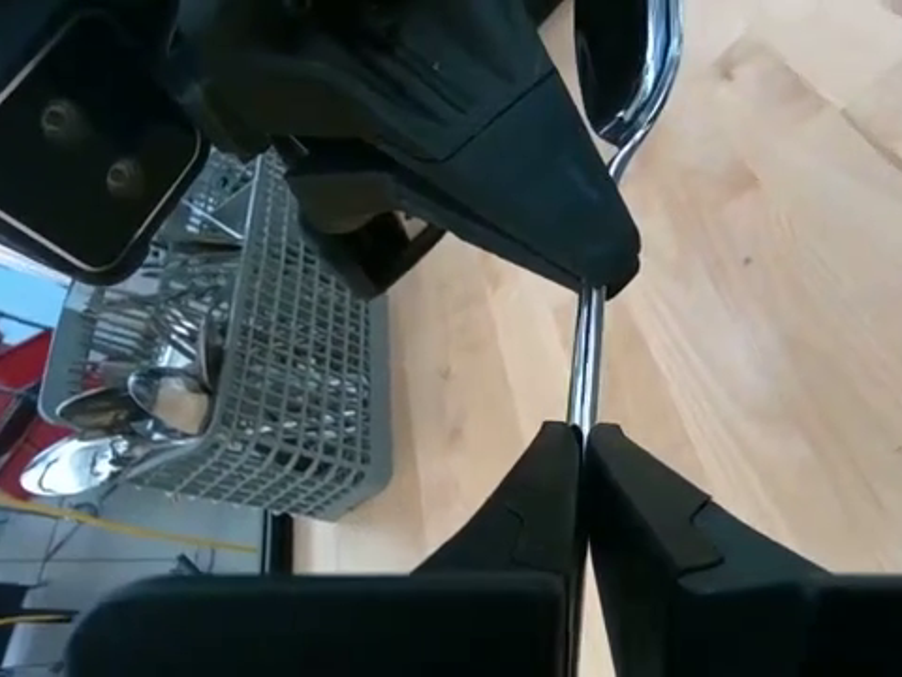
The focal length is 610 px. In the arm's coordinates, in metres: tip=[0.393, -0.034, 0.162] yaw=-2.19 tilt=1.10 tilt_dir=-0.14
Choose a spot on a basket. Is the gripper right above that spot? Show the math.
Basket: at (290, 457)
Going straight down, the gripper lands at: (886, 587)
Error right in the picture ~ -0.307 m
Error up in the picture ~ 0.105 m
Picture right, in the arm's axes = (cos(yaw), sin(yaw)) = (cos(-2.19), sin(-2.19)) = (-0.580, -0.814)
Picture up, in the arm's axes = (-sin(yaw), cos(yaw)) = (0.814, -0.580)
Move = error right * picture right + error up * picture up = -0.307 * (-0.580, -0.814) + 0.105 * (0.814, -0.580) = (0.264, 0.189) m
New position = tip + move = (0.393, -0.034) + (0.264, 0.189) = (0.657, 0.155) m
Distance to move = sqrt(0.264**2 + 0.189**2) = 0.325 m
Lined up (within 0.02 m)? 0.325 >= 0.02, so no
